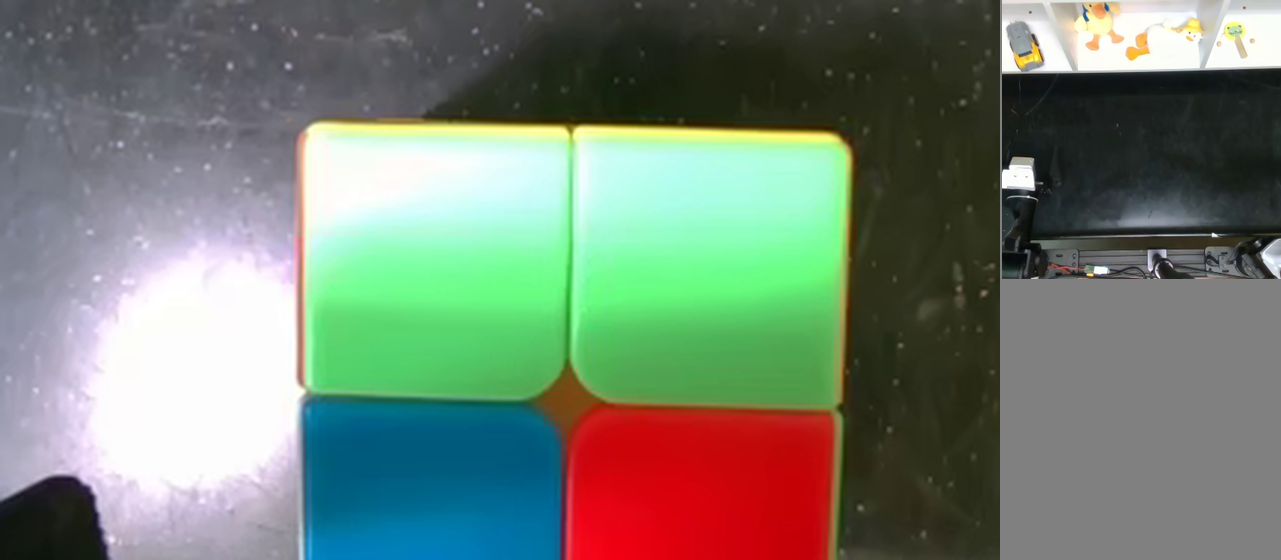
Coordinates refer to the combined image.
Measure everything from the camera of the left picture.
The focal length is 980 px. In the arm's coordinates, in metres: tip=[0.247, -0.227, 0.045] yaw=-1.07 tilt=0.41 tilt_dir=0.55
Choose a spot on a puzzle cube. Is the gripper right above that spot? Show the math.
Puzzle cube: at (574, 389)
Going straight down, the gripper lands at: (565, 508)
Error right in the picture ≈ 0.001 m
Error up in the picture ≈ 0.014 m
Picture right, in the arm's axes = (cos(yaw), sin(yaw)) = (cos(-1.07), sin(-1.07)) = (0.480, -0.877)
Picture up, in the arm's axes = (-sin(yaw), cos(yaw)) = (0.877, 0.480)
Move = error right × picture right + error up × picture up = 0.001 × (0.480, -0.877) + 0.014 × (0.877, 0.480) = (0.013, 0.006) m
Goal = tip + move = (0.247, -0.227) + (0.013, 0.006) = (0.260, -0.221) m
Length of the move = √(0.013² + 0.006²) = 0.014 m
Lined up (within 0.02 m)? 0.014 < 0.02, so yes
